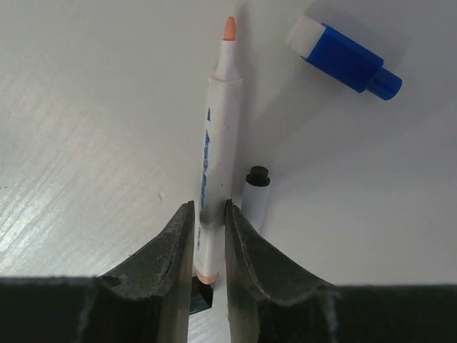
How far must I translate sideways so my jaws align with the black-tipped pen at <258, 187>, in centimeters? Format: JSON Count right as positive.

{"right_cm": 1.9}

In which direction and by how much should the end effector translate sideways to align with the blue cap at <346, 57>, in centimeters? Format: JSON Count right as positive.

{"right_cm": 4.5}

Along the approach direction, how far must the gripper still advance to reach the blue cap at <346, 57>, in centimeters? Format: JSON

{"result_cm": 2.2}

